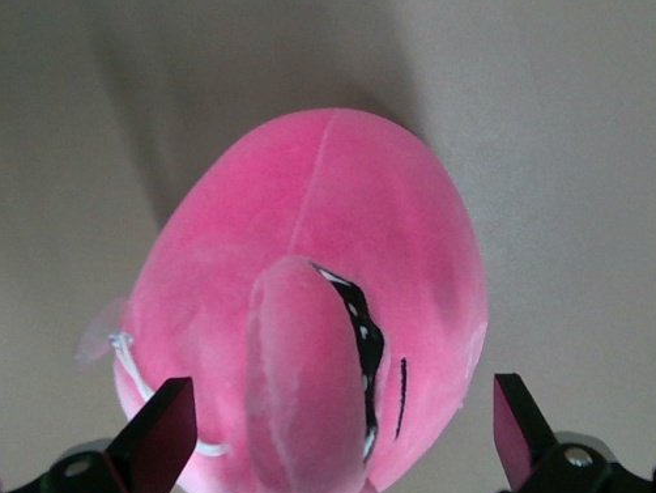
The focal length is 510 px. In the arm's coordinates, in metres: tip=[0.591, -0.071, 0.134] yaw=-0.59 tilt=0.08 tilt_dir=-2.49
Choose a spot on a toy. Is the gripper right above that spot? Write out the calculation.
Toy: at (323, 275)
Where the gripper would land: (344, 383)
Gap right in the image: about -0.006 m
Gap up in the image: about 0.037 m
Image right, in the arm's axes = (cos(yaw), sin(yaw)) = (cos(-0.59), sin(-0.59)) = (0.831, -0.556)
Image up, in the arm's axes = (-sin(yaw), cos(yaw)) = (0.556, 0.831)
Move = gap right * image right + gap up * image up = -0.006 * (0.831, -0.556) + 0.037 * (0.556, 0.831) = (0.016, 0.034) m
Goal = tip + move = (0.591, -0.071) + (0.016, 0.034) = (0.607, -0.037) m
Distance to move = sqrt(0.016^2 + 0.034^2) = 0.038 m
Lined up (within 0.02 m)? 0.038 >= 0.02, so no
